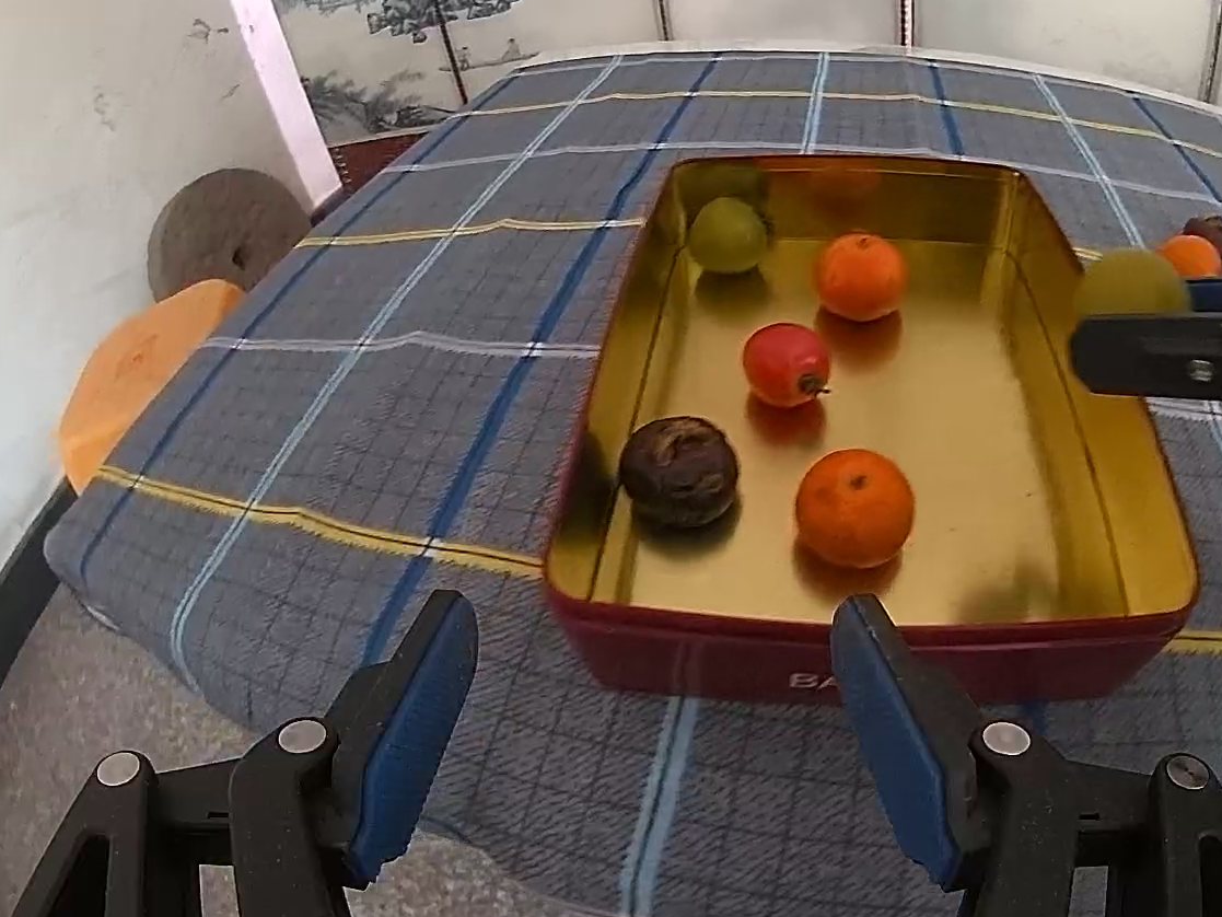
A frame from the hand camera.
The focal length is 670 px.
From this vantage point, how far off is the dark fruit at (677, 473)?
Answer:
21.1 centimetres
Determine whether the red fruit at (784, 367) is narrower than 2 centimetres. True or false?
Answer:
false
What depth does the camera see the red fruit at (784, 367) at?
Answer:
23.6 centimetres
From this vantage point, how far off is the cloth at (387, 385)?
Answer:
30.2 centimetres
